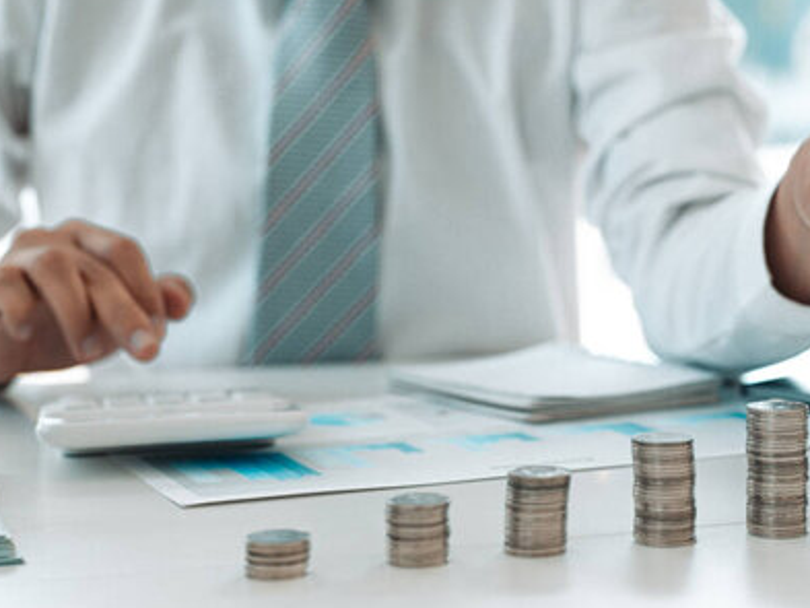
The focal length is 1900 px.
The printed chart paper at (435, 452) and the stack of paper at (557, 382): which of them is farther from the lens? stack of paper
